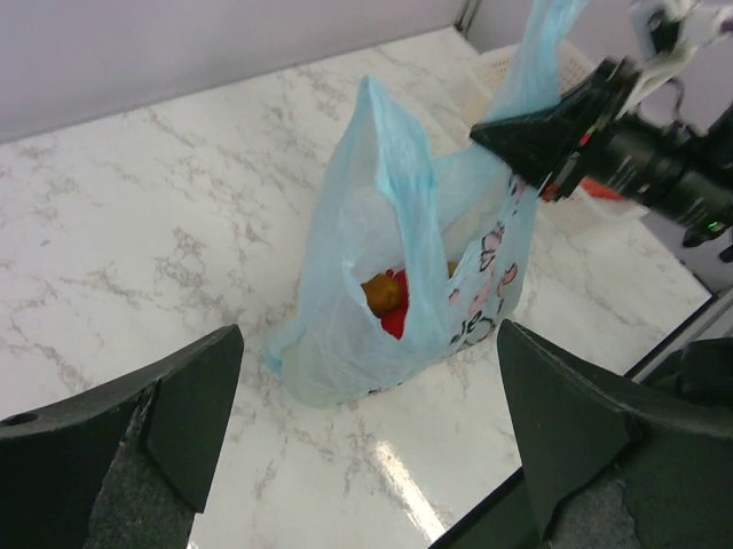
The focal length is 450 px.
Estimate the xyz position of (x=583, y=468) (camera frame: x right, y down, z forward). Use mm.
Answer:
(42, 39, 89)

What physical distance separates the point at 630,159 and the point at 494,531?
408 mm

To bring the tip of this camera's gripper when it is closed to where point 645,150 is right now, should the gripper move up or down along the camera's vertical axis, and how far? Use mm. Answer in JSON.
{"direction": "up", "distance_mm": 110}

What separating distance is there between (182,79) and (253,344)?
0.445 m

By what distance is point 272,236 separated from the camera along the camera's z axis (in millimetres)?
609

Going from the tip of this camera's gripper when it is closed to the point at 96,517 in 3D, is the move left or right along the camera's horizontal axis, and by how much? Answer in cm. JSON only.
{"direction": "left", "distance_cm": 4.3}

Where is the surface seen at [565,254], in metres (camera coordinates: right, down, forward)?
(0.301, -0.034, 0.700)

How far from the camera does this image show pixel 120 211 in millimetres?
581

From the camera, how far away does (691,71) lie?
2.215ft

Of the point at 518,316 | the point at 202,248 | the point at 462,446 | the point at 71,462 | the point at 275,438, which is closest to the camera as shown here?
the point at 71,462

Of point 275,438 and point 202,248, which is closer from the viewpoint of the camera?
point 275,438

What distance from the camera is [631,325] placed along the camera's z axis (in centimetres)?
66.4

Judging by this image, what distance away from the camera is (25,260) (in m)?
0.528

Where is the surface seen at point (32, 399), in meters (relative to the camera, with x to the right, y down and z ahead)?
(-0.356, 0.129, 0.463)

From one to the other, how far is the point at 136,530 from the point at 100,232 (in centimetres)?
57.4

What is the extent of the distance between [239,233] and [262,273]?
0.067m

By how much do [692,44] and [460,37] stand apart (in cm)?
73.4

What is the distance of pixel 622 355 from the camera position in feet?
2.087

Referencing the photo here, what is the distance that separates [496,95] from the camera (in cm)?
38.5

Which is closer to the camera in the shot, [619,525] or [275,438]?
[619,525]

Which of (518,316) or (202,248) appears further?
(518,316)

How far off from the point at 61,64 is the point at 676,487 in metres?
0.742

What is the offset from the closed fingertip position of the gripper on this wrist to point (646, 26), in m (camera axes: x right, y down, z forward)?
(0.167, -0.170, 0.119)

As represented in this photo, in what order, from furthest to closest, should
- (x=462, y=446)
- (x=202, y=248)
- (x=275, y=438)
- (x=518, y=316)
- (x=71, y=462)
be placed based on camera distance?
(x=518, y=316)
(x=202, y=248)
(x=462, y=446)
(x=275, y=438)
(x=71, y=462)

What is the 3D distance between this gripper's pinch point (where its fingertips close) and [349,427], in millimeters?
399

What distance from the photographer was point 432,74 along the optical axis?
0.835 metres

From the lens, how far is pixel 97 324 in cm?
51.1
